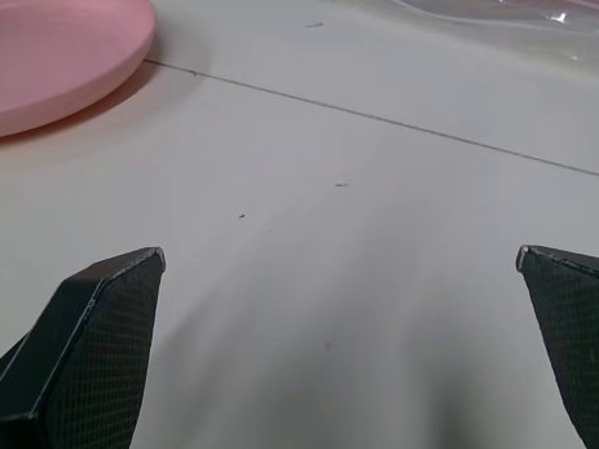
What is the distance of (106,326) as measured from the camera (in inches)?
2.84

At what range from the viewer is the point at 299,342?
0.556 ft

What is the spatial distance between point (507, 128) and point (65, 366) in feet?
0.853

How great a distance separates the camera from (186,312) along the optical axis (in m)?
0.176

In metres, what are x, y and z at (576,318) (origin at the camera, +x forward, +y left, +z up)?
(0.087, -0.046, -0.016)

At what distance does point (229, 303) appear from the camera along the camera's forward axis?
0.180 meters

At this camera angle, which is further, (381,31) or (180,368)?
(381,31)

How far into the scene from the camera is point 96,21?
340 mm

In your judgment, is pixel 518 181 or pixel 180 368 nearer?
pixel 180 368

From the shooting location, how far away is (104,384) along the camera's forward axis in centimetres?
7.0

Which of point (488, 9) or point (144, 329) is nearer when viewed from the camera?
point (144, 329)

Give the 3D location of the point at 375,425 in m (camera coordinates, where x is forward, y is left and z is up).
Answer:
(0.148, -0.022, -0.058)

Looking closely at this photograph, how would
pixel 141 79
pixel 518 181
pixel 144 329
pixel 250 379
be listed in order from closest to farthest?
1. pixel 144 329
2. pixel 250 379
3. pixel 518 181
4. pixel 141 79

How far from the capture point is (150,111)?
0.275 m

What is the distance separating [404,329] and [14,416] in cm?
13.8

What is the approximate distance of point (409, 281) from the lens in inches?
7.49

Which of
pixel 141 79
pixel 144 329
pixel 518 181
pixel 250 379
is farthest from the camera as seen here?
pixel 141 79

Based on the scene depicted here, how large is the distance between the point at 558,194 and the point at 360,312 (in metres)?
0.116

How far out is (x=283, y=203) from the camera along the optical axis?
0.733 ft

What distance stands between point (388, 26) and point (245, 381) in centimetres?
28.5

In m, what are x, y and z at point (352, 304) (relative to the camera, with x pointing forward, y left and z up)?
(0.182, -0.019, -0.028)

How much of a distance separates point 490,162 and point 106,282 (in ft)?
0.706

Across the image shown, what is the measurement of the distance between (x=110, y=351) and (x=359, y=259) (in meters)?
0.136
